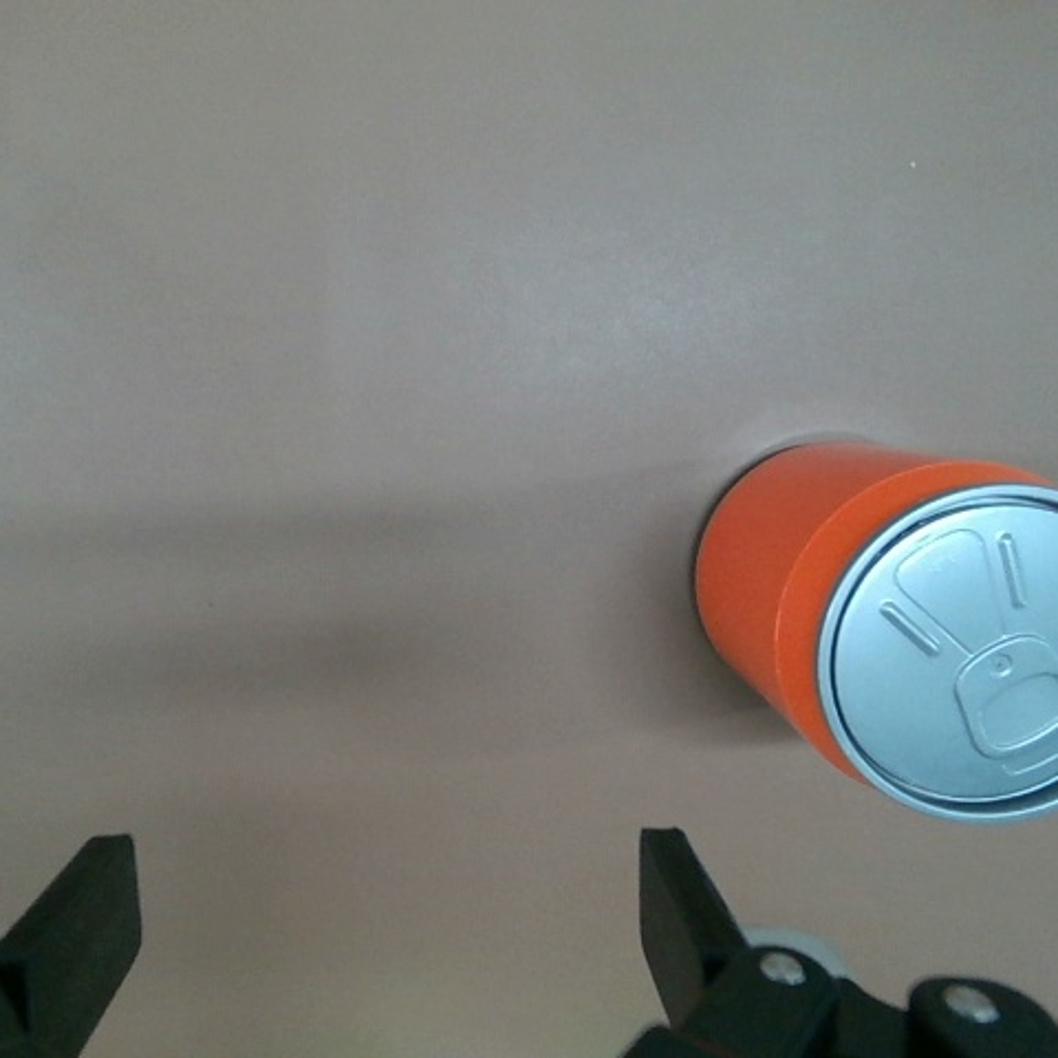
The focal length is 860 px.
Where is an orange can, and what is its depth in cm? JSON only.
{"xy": [937, 616], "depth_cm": 39.9}
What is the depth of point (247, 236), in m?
0.58
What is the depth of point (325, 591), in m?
0.62
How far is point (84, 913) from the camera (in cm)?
12.8
